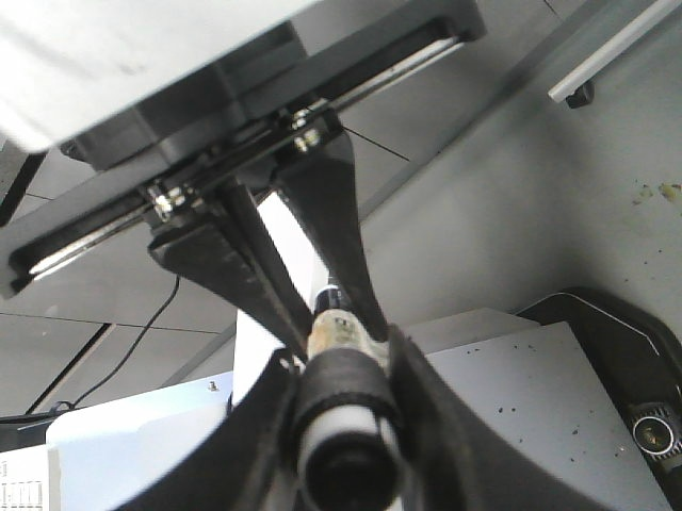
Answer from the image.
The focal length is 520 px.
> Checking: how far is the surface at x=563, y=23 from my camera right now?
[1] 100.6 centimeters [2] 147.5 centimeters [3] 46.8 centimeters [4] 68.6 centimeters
1
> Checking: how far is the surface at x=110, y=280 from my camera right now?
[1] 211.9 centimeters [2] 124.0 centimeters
2
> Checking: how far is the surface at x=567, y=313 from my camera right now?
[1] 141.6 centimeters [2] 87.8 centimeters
2
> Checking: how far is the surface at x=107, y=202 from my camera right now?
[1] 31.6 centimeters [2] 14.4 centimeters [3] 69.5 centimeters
2
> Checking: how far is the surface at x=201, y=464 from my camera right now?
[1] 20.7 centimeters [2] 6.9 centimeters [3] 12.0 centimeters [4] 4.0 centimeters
2
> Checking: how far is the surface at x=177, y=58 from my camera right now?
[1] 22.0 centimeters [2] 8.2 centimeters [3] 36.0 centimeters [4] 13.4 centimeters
2
